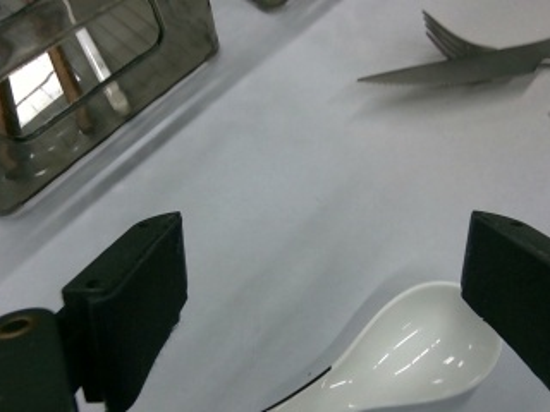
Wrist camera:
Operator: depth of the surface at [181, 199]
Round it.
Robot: Close to 19 cm.
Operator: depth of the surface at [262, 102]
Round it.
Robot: Close to 21 cm.
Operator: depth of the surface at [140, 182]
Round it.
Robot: Close to 19 cm.
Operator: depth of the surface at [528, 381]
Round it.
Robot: Close to 15 cm.
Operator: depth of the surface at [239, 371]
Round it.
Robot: Close to 16 cm.
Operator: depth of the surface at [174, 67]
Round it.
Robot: Close to 20 cm.
